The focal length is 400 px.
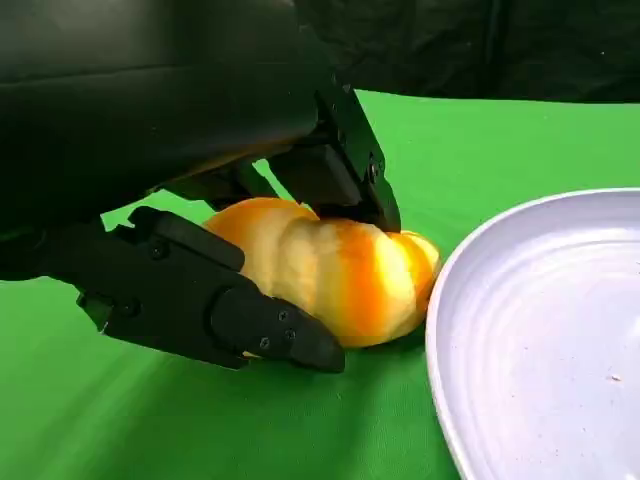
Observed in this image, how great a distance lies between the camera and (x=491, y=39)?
2.172 feet

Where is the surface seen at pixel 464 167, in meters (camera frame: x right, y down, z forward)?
(0.093, -0.050, 0.262)

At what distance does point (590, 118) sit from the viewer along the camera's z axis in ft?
1.013

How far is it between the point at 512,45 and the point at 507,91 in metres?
0.076

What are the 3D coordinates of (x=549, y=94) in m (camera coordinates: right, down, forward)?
(0.389, -0.257, 0.677)

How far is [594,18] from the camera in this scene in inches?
23.72

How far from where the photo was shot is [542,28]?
0.630m

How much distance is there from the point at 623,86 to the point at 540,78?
0.126 metres

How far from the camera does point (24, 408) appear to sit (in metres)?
0.158

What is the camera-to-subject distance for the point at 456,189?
9.52 inches

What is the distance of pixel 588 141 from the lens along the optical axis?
0.277m

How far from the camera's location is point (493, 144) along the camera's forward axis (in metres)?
0.286

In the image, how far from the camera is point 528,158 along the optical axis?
26.4 cm

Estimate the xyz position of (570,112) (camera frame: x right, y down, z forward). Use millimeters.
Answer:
(202, -107, 321)
